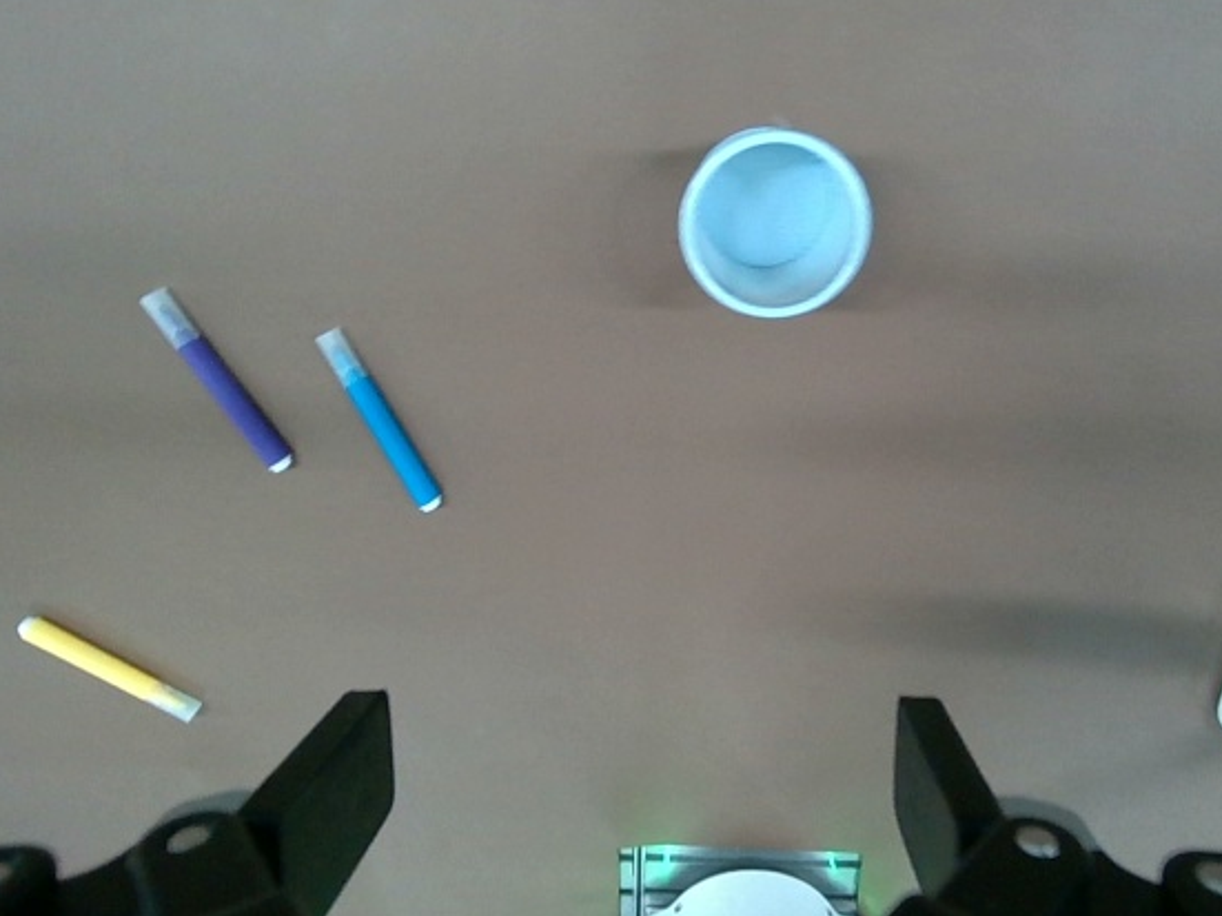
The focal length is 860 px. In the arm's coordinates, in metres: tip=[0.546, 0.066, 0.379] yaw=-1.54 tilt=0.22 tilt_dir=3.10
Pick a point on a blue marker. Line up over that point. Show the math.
Blue marker: pixel (373, 406)
Where the gripper would land: (695, 293)
Error right in the picture ≈ -0.205 m
Error up in the picture ≈ -0.069 m
Picture right, in the arm's axes = (cos(yaw), sin(yaw)) = (cos(-1.54), sin(-1.54)) = (0.031, -1.000)
Picture up, in the arm's axes = (-sin(yaw), cos(yaw)) = (1.000, 0.031)
Move = error right × picture right + error up × picture up = -0.205 × (0.031, -1.000) + (-0.069) × (1.000, 0.031) = (-0.075, 0.203) m
Goal = tip + move = (0.546, 0.066) + (-0.075, 0.203) = (0.471, 0.269) m
Length of the move = √((-0.075)² + 0.203²) = 0.216 m
Lined up before moving (within 0.02 m)? 0.216 ≥ 0.02, so no
